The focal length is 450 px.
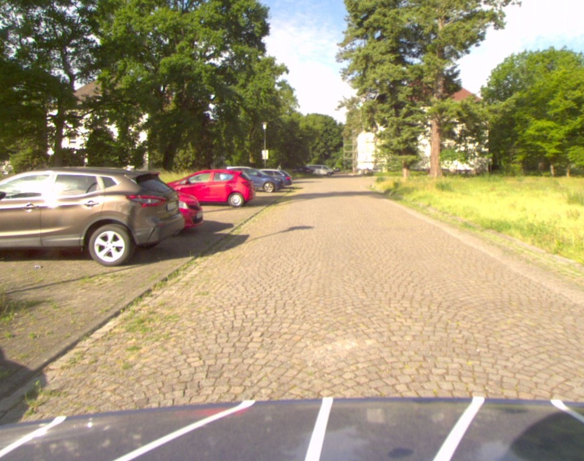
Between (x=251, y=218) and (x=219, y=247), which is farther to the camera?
(x=251, y=218)

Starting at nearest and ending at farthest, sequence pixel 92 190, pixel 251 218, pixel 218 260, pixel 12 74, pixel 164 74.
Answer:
pixel 92 190, pixel 218 260, pixel 251 218, pixel 12 74, pixel 164 74

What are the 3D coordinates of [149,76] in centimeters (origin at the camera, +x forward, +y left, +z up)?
(4994, 1584, 1734)

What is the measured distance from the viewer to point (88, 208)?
7304 mm

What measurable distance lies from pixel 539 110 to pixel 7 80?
4762 centimetres

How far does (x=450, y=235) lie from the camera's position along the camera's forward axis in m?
10.3

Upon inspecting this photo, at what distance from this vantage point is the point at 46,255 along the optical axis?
24.6ft

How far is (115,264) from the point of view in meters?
7.44

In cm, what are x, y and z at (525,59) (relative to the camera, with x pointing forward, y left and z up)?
(5685, -3254, 2340)

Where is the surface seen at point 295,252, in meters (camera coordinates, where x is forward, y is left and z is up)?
(8.67, -0.11, -0.39)

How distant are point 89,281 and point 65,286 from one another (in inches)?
12.8

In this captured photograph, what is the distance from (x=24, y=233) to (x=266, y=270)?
3780mm

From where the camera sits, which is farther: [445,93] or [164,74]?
[164,74]

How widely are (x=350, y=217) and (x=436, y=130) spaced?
26.9 meters

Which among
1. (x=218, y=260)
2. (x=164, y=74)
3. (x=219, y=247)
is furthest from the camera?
(x=164, y=74)

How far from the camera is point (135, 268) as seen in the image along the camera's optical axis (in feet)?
26.2

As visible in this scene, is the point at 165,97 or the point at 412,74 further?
the point at 165,97

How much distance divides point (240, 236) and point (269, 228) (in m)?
1.12

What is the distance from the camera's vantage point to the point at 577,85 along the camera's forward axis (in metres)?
38.3

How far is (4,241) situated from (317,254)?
500 centimetres

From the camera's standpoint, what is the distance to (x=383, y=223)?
41.4 ft

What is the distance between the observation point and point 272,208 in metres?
18.3

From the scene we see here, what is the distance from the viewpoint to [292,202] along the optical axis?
66.9 feet
